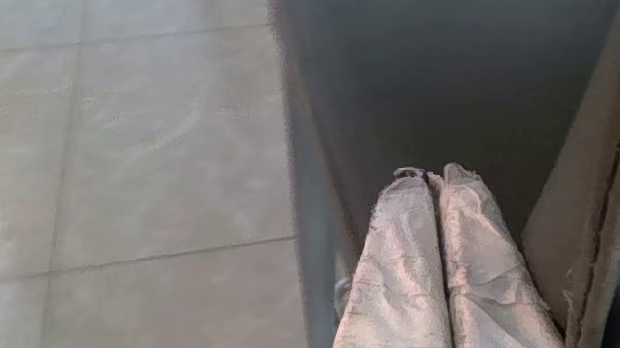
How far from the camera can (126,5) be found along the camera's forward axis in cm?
155.6

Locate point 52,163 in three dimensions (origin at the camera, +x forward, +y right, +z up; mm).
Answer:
(1189, -448, 16)

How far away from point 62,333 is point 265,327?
0.286 m

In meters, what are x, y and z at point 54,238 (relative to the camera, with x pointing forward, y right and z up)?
(1.063, -0.402, -0.104)

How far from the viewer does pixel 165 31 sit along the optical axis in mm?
1475

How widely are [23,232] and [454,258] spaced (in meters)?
1.090

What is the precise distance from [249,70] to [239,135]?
202mm

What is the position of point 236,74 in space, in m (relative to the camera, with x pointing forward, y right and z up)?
(1.352, -0.144, 0.201)

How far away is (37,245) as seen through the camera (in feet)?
3.460

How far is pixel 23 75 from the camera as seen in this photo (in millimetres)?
1382

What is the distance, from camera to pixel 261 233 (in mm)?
1046

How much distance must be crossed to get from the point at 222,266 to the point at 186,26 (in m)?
0.685

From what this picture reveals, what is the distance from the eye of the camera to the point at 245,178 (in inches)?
44.65

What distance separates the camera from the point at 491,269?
3.77 inches

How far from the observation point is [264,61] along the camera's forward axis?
1379 mm

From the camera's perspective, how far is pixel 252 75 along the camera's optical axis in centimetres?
134.9

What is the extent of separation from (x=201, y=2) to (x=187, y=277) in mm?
788

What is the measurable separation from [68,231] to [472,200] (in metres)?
1.049
